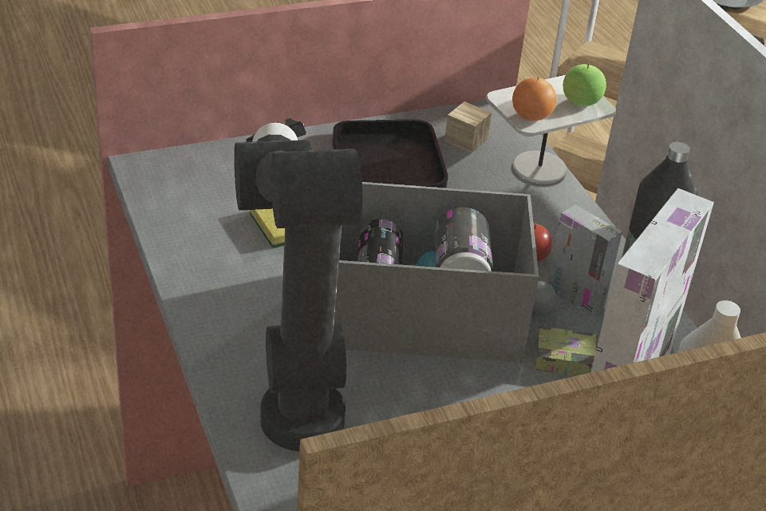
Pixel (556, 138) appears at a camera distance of 4.06 meters.
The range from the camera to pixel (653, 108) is 2.58 meters.
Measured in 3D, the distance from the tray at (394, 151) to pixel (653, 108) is 0.56 meters.
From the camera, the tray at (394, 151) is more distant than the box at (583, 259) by 0.36 meters.
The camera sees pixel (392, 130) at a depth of 2.43 meters.
